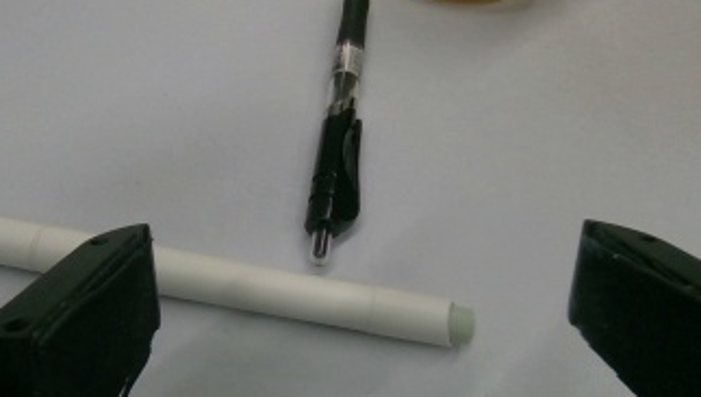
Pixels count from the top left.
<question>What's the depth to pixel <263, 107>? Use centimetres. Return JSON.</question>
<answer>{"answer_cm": 17.5}</answer>
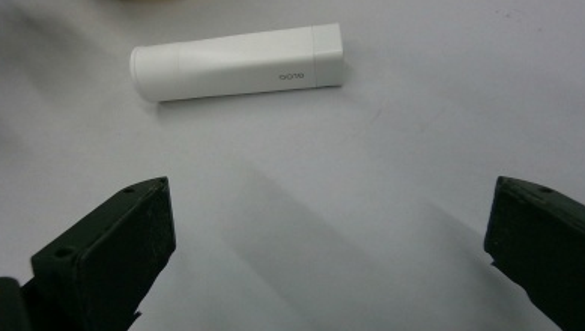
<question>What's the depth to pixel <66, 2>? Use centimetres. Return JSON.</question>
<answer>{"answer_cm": 20.3}</answer>
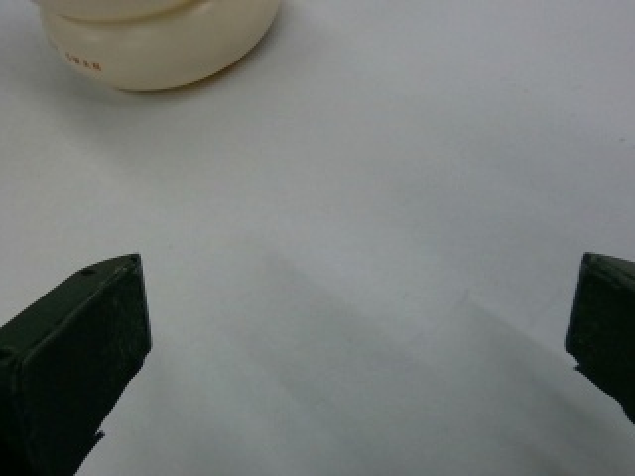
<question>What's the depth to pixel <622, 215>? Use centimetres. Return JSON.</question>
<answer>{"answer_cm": 12.9}</answer>
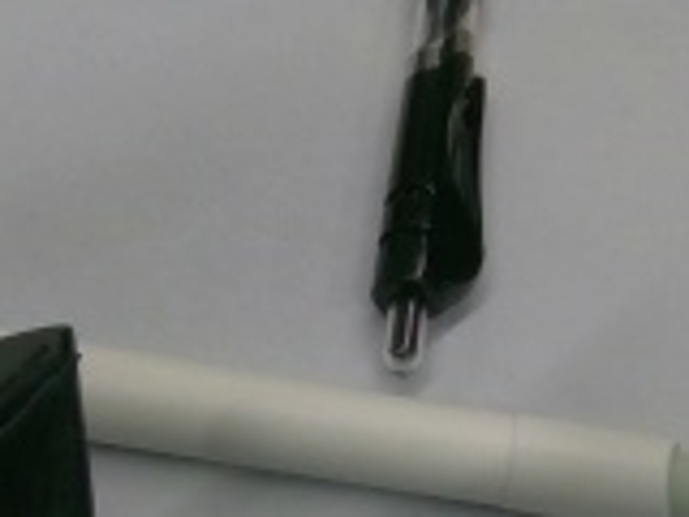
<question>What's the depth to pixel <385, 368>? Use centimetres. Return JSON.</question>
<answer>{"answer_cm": 13.8}</answer>
